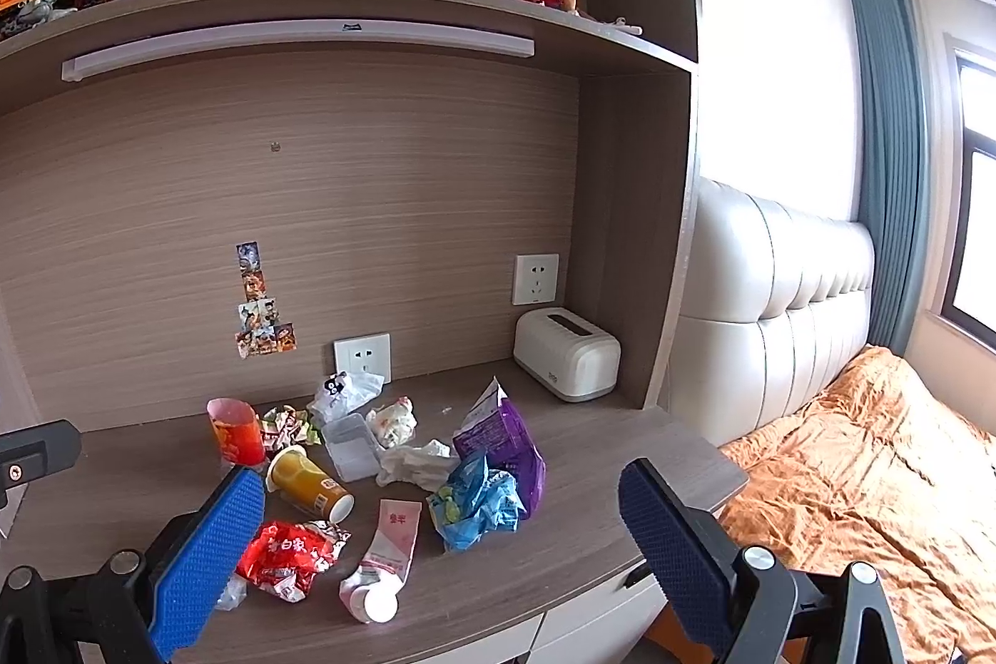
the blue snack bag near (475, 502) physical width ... 9 centimetres
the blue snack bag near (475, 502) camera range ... 38 centimetres
